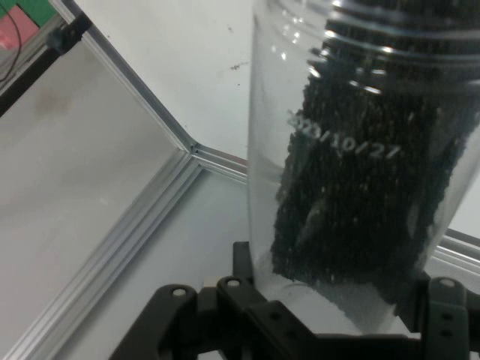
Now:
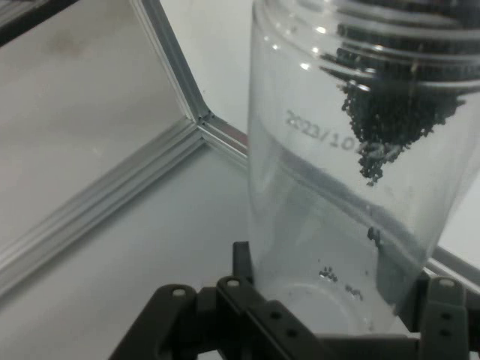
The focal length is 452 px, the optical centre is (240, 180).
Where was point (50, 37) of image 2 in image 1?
[36, 101]
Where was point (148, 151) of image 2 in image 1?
[151, 190]
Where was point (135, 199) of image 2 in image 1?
[149, 240]
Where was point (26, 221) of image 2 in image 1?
[53, 287]
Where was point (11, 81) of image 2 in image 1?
[9, 152]
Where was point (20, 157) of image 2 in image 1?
[34, 225]
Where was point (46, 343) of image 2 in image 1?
out of view
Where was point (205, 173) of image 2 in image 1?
[209, 199]
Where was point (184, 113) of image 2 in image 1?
[176, 146]
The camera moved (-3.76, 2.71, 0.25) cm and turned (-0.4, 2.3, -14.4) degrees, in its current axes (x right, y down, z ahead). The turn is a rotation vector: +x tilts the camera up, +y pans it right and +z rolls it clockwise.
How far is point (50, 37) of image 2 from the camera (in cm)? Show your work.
In image 1: (36, 101)
Lens distortion: small
With the camera's turn undone = (36, 101) rotated by (0.4, -2.3, 14.4) degrees = (41, 45)
Disparity in x = 41 - 50 = -9 px, too small to triangulate
Depth by eye ~ 182.7 cm
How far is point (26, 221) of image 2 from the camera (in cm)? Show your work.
In image 1: (53, 287)
Lens distortion: small
With the camera's turn undone = (53, 287) rotated by (0.4, -2.3, 14.4) degrees = (11, 233)
Disparity in x = 11 - 26 = -15 px
Pixels from centre = 11 - 240 = -229 px
Depth = (focal length * move right - pixels from centre * move ahead) / disparity = (452 * (-3.76) - (-229) * 0.25) / (-15) = (-1699.52 - (-57.25)) / (-15) = -1642.27 / (-15) = 109.5 cm
